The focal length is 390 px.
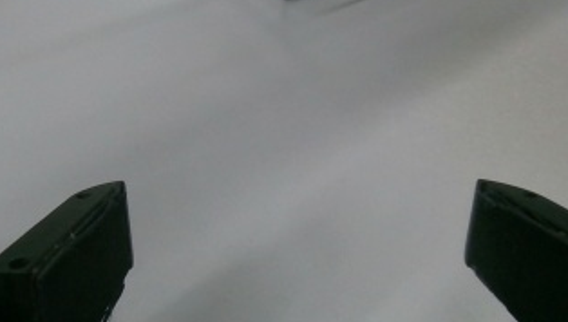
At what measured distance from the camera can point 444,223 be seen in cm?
16.9

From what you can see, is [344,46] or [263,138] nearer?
[263,138]

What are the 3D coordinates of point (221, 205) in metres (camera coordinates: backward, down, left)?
(-0.161, 0.018, 0.026)

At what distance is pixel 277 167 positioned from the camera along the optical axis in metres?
0.176

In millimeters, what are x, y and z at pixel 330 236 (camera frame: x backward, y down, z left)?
(-159, 30, -18)

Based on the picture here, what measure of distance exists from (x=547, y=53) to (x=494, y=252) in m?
0.221

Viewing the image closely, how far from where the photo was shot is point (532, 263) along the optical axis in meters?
0.078

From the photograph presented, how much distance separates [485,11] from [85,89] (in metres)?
0.258

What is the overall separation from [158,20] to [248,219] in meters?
0.142

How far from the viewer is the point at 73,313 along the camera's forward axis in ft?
0.218

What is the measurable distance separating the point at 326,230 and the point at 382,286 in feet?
0.098

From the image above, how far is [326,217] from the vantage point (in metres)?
0.164

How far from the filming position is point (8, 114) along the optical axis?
0.175m

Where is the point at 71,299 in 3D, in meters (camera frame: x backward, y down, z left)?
(-0.066, 0.025, 0.038)

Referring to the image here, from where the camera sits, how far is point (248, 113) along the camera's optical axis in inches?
7.64

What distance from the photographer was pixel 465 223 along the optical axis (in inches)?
6.72

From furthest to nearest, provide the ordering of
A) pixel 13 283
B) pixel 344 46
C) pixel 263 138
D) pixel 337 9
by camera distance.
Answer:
pixel 337 9
pixel 344 46
pixel 263 138
pixel 13 283

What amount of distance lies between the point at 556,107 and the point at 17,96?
28.1 centimetres

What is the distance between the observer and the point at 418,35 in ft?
0.823

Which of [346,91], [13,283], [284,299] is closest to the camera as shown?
[13,283]

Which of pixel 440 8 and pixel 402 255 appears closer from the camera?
pixel 402 255

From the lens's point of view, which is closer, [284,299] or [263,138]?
[284,299]

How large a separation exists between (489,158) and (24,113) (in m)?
0.222
